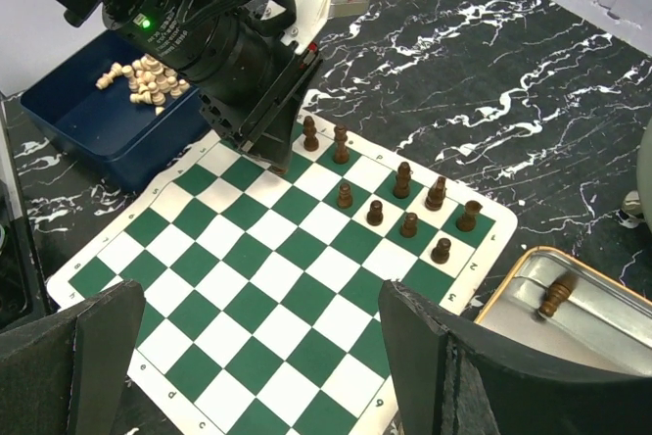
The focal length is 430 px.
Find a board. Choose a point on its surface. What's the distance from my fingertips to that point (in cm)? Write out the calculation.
Where the fingertips would meet: at (258, 289), depth ≈ 14.9 cm
Board: at (260, 265), depth ≈ 40.3 cm
Forward = object depth - fingertip depth = 40.3 - 14.9 = 25.4 cm
Right of the fingertips ≈ -1.1 cm
Down from the fingertips ≈ 0.6 cm
Total distance = sqrt(forward^2 + right^2 + down^2) = sqrt(25.4^2 + (-1.1)^2 + 0.6^2) = 25.4 cm
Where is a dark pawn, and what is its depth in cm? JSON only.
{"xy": [376, 208], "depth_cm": 39.0}
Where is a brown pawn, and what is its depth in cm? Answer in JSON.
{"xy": [465, 224], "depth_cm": 38.8}
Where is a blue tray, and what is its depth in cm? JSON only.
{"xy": [111, 132], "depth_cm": 52.4}
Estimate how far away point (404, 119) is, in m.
0.475
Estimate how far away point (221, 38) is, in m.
0.277
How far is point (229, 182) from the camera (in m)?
0.459
